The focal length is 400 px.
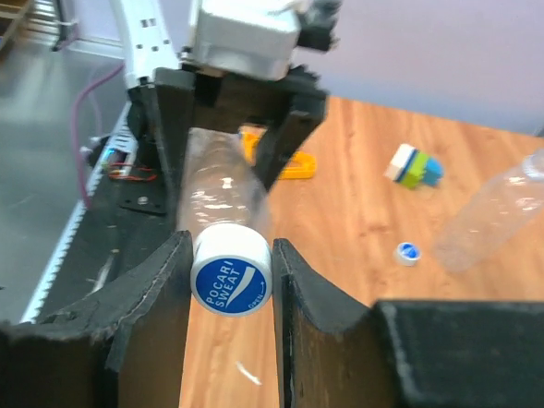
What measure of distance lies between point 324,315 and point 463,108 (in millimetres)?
882

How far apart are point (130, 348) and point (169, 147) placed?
18.4 centimetres

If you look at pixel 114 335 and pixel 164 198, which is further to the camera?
pixel 164 198

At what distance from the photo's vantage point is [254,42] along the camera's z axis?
6.32 inches

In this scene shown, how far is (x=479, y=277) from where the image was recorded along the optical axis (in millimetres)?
577

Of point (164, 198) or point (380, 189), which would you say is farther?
point (380, 189)

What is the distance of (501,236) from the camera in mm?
494

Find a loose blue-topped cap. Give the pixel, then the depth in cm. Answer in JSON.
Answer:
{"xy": [408, 252], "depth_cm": 56.3}

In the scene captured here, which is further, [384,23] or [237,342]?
[384,23]

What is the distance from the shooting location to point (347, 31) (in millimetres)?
729

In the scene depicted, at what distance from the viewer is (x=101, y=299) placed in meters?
0.084

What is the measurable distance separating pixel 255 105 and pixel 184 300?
15.0 cm

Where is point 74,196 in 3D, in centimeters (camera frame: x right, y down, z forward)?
(-26.7, -1.1, 51.8)

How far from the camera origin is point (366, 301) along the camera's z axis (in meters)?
0.514

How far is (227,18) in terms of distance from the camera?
0.152 m

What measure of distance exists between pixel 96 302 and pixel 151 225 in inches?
17.69

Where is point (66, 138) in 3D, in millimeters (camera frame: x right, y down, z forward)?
(-314, -101, 582)

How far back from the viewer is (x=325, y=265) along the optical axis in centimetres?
53.5
